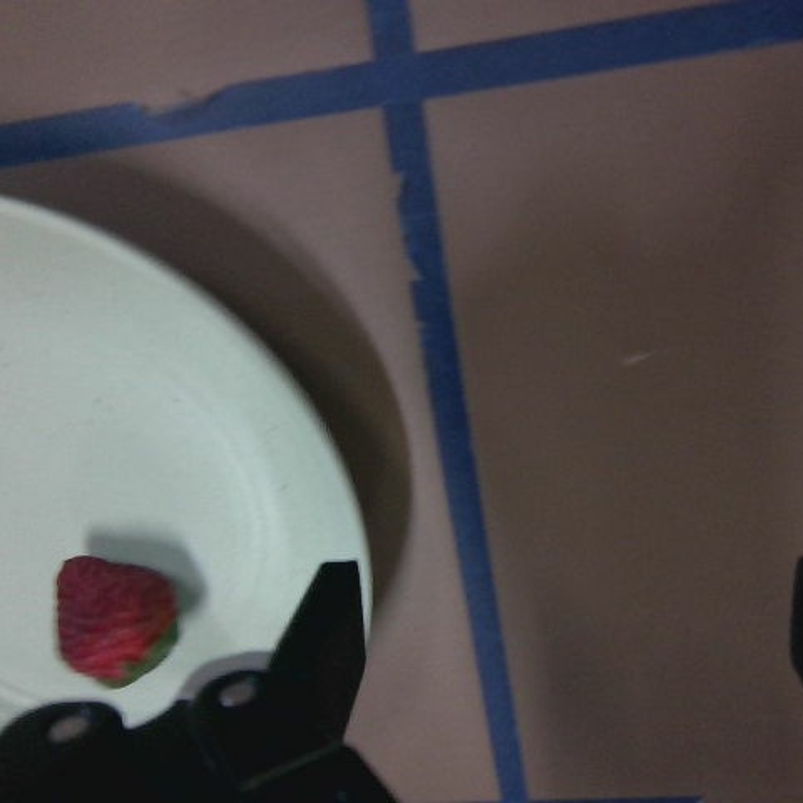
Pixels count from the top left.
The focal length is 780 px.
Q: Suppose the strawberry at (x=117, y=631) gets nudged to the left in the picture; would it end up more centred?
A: No
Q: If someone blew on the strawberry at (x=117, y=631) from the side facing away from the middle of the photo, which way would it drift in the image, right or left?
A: Right
